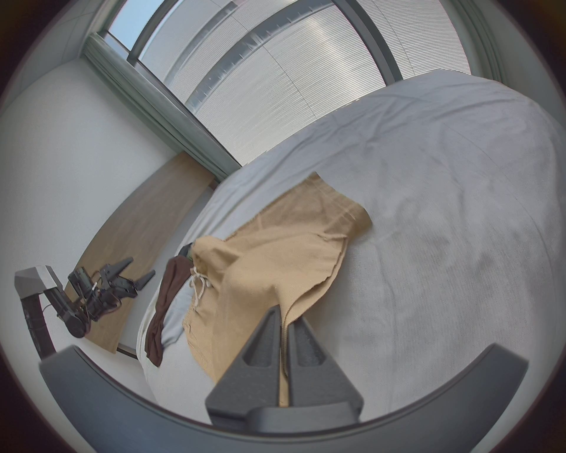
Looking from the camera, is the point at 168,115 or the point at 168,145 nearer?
the point at 168,115

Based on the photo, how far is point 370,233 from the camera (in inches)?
7.63

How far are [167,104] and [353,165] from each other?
4.634ft

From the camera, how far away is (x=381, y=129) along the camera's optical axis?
0.335 m

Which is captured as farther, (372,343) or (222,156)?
(222,156)

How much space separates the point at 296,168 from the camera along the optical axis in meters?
0.492

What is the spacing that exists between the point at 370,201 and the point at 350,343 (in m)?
0.203

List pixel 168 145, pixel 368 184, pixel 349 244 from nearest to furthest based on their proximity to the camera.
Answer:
1. pixel 349 244
2. pixel 368 184
3. pixel 168 145

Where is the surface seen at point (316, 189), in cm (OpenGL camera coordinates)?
(7.7, 8.4, -33.5)

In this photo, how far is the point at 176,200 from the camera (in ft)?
3.228

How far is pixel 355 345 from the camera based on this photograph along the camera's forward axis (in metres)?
0.126

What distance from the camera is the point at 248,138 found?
113.6cm

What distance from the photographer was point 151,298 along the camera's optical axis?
668 mm

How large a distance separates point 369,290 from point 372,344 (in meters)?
0.060

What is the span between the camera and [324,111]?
91.1 centimetres

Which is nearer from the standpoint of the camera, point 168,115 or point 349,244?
point 349,244

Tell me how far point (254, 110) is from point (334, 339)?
1.325 m

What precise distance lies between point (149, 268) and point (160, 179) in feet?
2.110

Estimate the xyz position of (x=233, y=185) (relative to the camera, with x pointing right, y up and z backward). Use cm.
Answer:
(-31.7, 26.6, -94.2)

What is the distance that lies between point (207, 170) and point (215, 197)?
1.308ft

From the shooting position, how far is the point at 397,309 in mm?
121

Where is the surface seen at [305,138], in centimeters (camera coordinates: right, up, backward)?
(11.1, 42.3, -67.2)

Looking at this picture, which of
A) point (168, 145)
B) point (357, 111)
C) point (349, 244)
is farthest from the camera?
point (168, 145)
